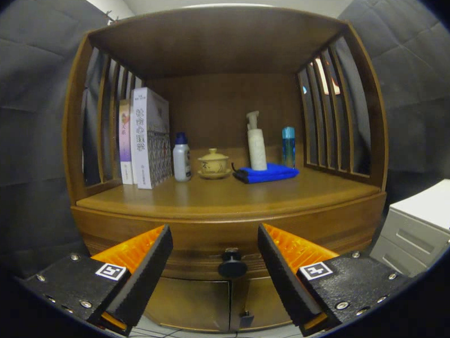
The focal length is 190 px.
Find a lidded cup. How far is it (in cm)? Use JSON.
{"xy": [213, 162], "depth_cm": 45.0}
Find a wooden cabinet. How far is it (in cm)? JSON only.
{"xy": [220, 232], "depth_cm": 22.2}
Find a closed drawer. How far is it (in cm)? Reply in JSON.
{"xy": [198, 247], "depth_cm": 22.2}
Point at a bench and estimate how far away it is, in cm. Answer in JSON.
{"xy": [226, 195], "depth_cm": 32.1}
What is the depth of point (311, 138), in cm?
51.9
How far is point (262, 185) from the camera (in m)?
0.363
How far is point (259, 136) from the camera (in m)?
0.485
